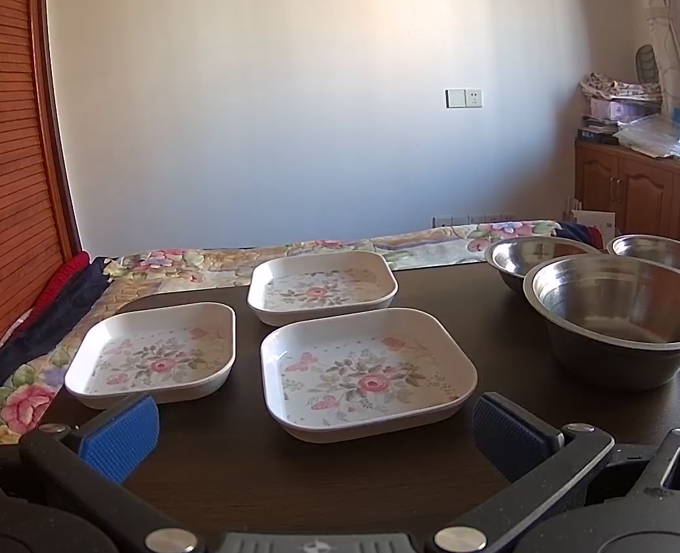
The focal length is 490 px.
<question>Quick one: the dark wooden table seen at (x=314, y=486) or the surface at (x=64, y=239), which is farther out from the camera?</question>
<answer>The surface at (x=64, y=239).</answer>
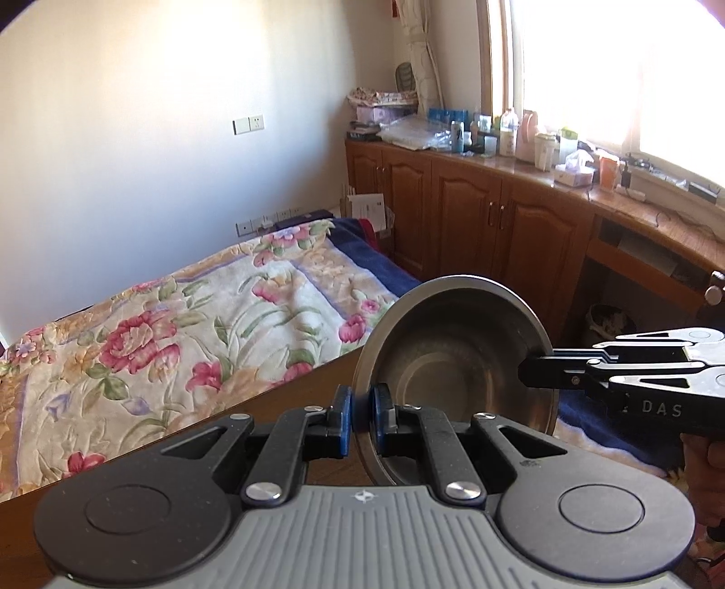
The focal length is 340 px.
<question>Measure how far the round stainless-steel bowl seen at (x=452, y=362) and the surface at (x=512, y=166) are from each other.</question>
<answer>1.18 m.</answer>
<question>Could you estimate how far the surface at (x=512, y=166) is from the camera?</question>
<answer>1.10 m.</answer>
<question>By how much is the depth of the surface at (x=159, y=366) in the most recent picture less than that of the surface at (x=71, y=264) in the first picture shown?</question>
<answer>0.48 m.</answer>
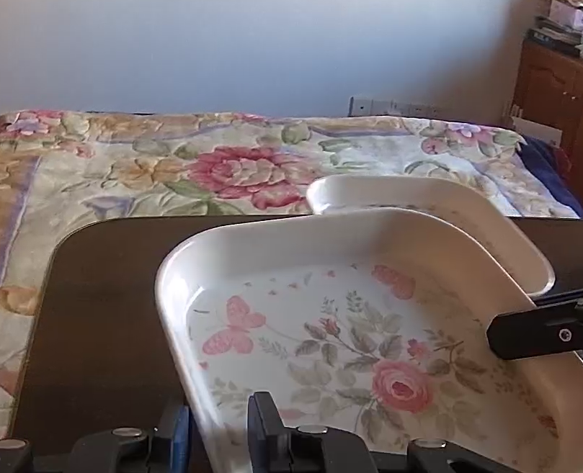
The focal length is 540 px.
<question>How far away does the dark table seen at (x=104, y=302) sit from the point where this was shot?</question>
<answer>0.27 m.</answer>
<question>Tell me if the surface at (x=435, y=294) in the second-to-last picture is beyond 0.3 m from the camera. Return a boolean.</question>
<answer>False</answer>
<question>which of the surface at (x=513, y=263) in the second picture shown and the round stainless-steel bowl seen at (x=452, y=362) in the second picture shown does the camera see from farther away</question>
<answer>The surface at (x=513, y=263) in the second picture shown.</answer>
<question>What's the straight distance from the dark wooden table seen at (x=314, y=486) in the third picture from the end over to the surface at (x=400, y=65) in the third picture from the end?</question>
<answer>2.03 m.</answer>
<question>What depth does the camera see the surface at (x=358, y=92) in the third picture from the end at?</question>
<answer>2.02 m.</answer>
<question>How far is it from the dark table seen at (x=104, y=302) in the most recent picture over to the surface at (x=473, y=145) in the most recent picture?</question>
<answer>1.20 m.</answer>
